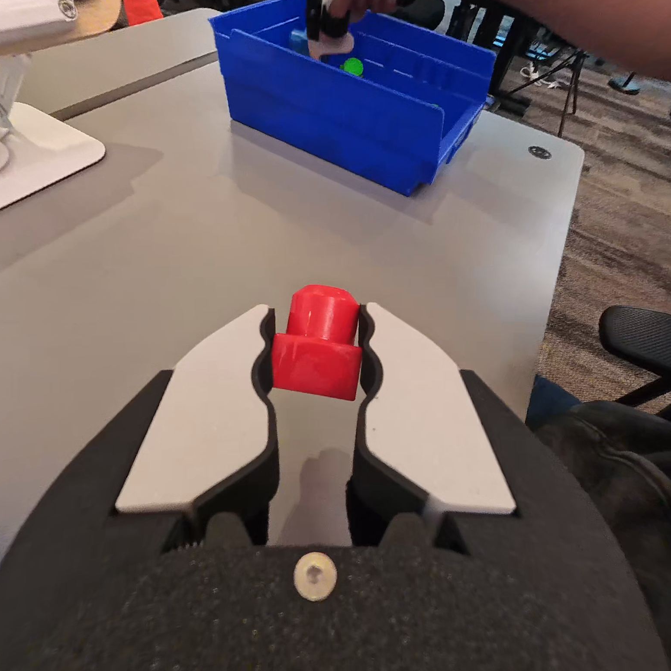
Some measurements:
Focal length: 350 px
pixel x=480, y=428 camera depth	77 mm
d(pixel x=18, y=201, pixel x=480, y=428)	435 mm
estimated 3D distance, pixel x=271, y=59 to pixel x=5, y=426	409 mm
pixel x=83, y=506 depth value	60 mm
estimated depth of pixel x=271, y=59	366 mm
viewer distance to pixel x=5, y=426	211 mm
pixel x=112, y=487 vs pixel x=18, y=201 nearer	Pixel x=112, y=487
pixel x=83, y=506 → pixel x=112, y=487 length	5 mm
